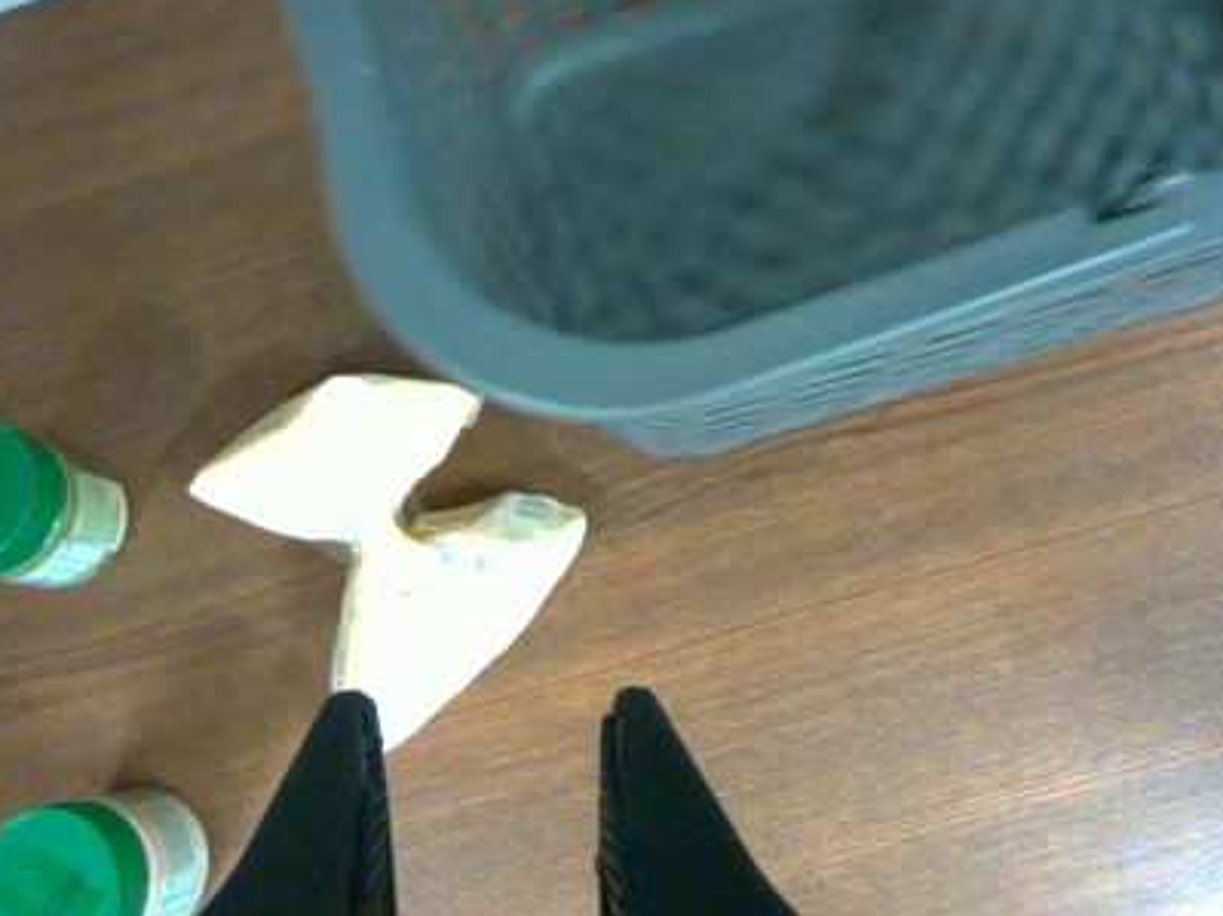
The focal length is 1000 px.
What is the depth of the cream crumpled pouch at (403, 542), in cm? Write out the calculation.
Physical size: about 14.9 cm
Edges: (280, 408), (504, 652)
Apparent size = sqrt((504 - 280)^2 + (652 - 408)^2) = 331 px
Distance from the camera = focal length * physical size / apparent size = 1000 * 14.9 / 331 = 45.0 cm
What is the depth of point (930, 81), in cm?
50.1
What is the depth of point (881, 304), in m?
0.232
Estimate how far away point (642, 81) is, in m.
0.519
